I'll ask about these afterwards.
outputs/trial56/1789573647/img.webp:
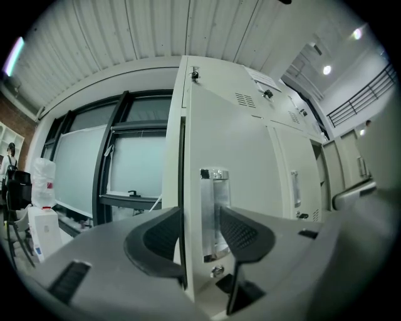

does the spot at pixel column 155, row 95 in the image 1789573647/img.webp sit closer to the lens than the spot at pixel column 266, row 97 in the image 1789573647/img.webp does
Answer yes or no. no
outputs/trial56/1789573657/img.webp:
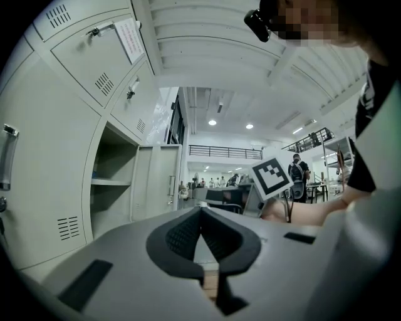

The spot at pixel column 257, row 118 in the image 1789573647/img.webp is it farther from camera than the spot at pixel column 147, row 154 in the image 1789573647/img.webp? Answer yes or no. no
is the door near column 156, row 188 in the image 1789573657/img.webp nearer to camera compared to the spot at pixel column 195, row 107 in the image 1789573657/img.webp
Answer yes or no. yes
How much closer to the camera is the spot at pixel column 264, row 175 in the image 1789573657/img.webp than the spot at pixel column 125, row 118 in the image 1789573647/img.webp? 0.972 metres
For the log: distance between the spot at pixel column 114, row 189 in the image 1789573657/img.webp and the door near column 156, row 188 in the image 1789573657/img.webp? around 0.330 metres
